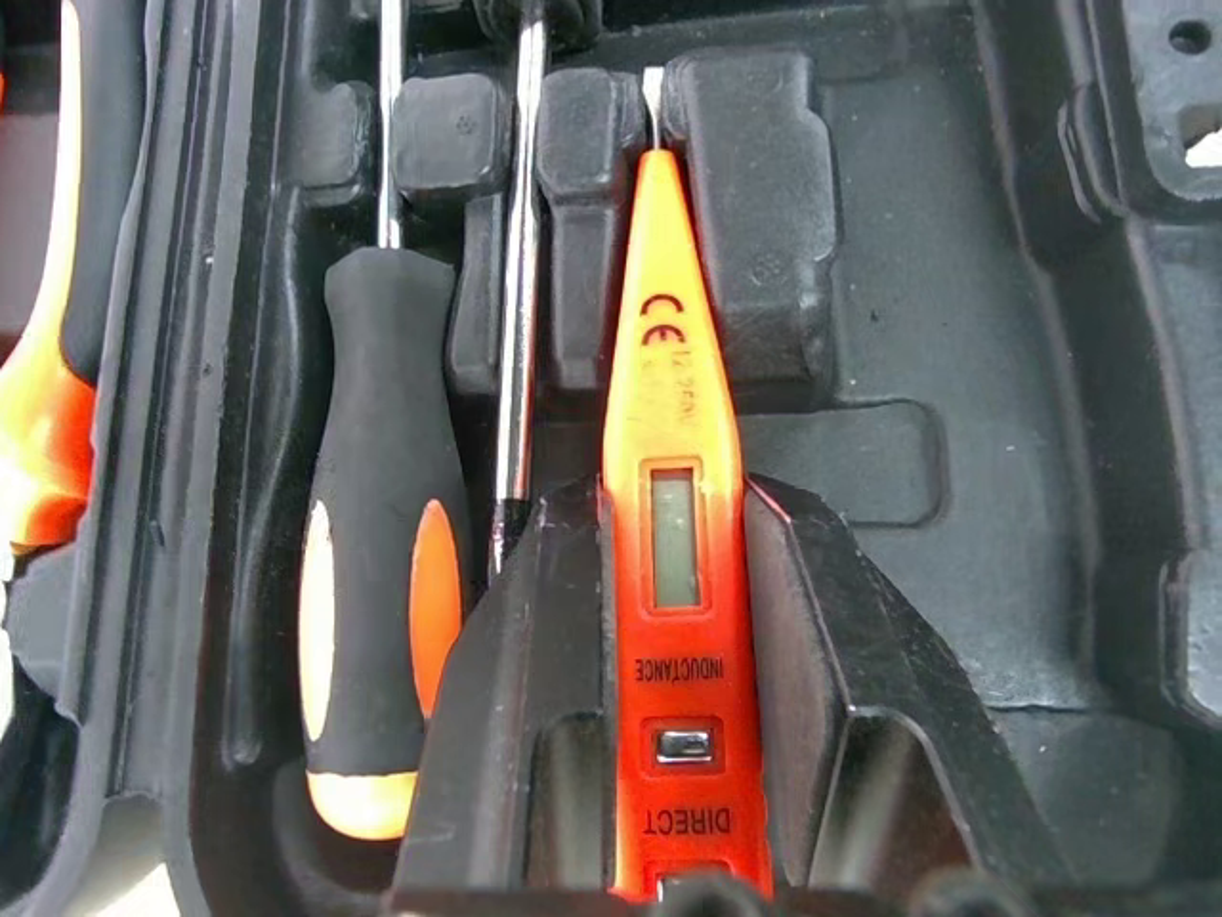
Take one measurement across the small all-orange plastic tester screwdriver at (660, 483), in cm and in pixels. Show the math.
Real size ≈ 1.7 cm
Edges: (603, 485), (742, 481)
Apparent size = sqrt((742 - 603)^2 + (485 - 481)^2) = 139 px
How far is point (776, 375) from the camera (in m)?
0.10
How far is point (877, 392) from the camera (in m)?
0.11
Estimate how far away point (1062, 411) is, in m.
0.11
